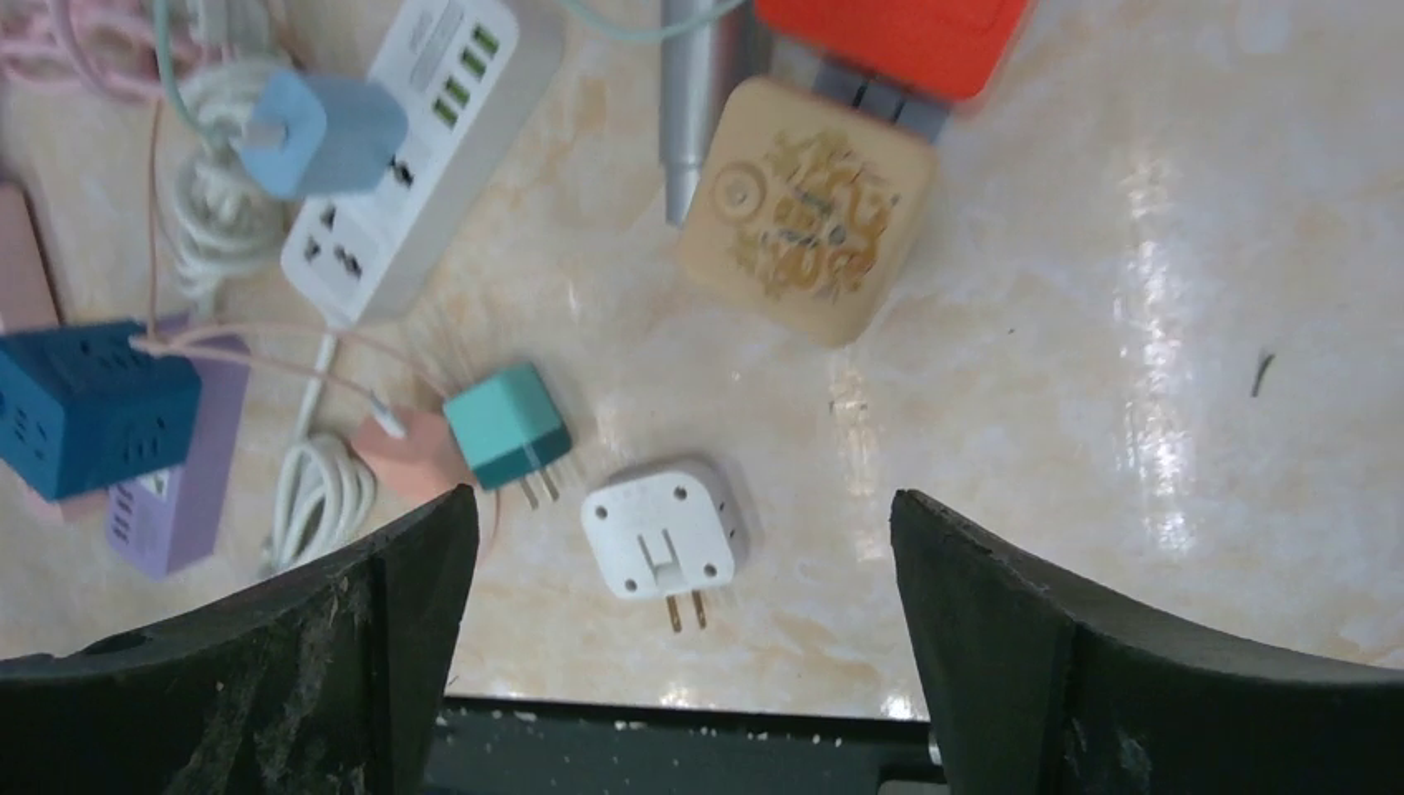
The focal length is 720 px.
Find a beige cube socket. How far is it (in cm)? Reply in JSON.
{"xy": [802, 224], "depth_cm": 18.2}
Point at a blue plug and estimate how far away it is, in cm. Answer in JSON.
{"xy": [338, 116], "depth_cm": 24.6}
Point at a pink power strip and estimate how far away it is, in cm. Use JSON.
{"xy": [27, 297], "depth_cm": 40.8}
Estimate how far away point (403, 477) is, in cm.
32.1
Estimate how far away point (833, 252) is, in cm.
18.2
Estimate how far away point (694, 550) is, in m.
0.30
